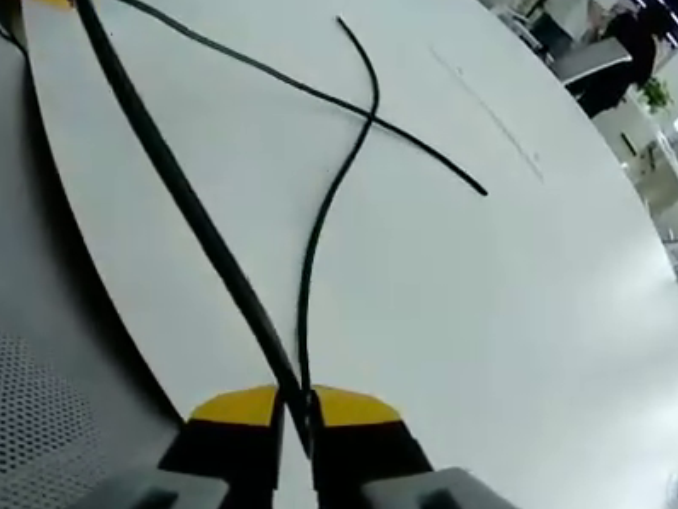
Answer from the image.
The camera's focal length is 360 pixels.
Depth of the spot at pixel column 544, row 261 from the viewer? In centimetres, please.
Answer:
41.1 centimetres
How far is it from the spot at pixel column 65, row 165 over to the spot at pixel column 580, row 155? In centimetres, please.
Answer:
86.8 centimetres
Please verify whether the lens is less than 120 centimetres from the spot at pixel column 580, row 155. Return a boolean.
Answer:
True
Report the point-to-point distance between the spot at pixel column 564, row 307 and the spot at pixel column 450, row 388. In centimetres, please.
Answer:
23.1 centimetres
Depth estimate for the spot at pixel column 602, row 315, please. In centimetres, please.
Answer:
43.8 centimetres
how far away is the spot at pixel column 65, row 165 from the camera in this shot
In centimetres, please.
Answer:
21.8 centimetres
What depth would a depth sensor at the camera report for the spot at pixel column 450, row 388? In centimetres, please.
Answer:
28.4 centimetres
